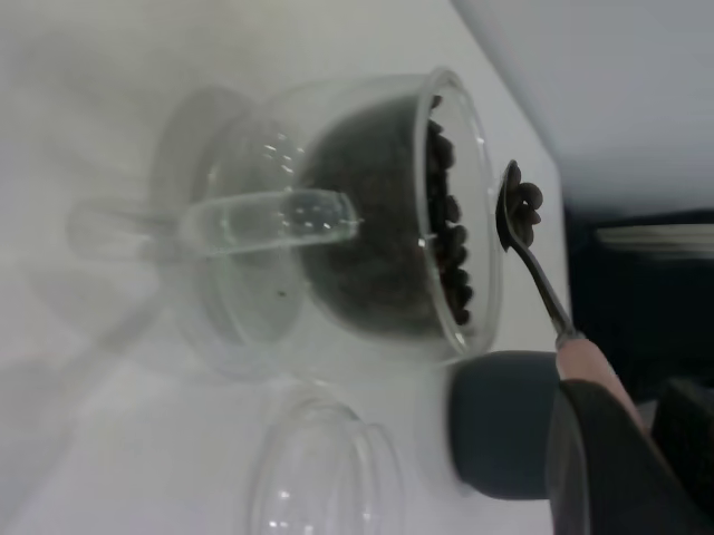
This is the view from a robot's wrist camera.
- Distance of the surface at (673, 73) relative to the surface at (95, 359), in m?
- roughly 0.693 metres
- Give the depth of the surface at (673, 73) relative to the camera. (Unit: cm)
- roughly 70.5 centimetres
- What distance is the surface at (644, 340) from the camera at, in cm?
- roughly 114.2 centimetres
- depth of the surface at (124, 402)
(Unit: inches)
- roughly 7.2 inches
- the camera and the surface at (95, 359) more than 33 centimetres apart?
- nope
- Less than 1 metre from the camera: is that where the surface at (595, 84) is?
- yep
